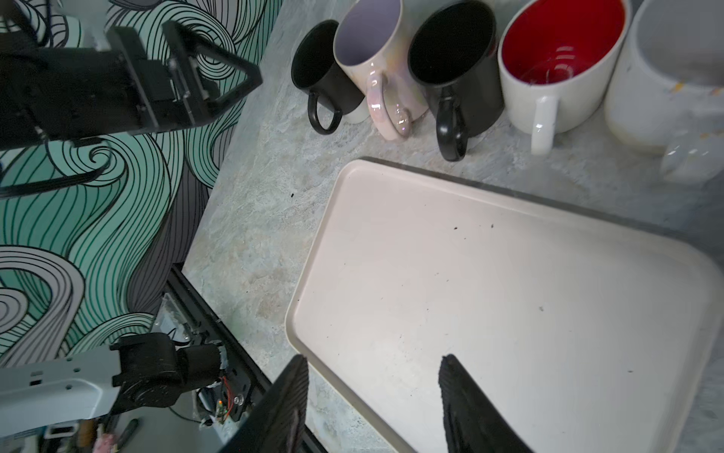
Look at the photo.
(1) Report the depth value at the surface at x=655, y=179. A rough figure will do. Say it as you would aloud.
Solution: twenty-one centimetres
(2) Report the depth value at the surface at x=247, y=70. A rough figure will do. Say it as you would aloud.
Solution: twenty-four centimetres
(3) Report the depth value at the surface at x=248, y=240. A rough figure will do. Say it as you would aloud.
Solution: forty-nine centimetres
(4) Report the depth value at the surface at x=200, y=375. A rough figure will do. Say it as you would aloud.
Solution: forty centimetres
